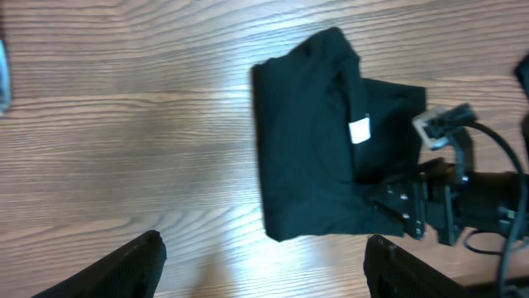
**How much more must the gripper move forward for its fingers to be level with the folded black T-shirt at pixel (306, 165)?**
25.1 cm

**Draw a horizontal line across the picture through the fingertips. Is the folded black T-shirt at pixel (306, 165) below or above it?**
Above

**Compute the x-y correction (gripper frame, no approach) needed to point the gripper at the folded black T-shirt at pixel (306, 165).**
Right: 5.6 cm, then down: 11.0 cm

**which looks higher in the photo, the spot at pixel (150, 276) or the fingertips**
The fingertips

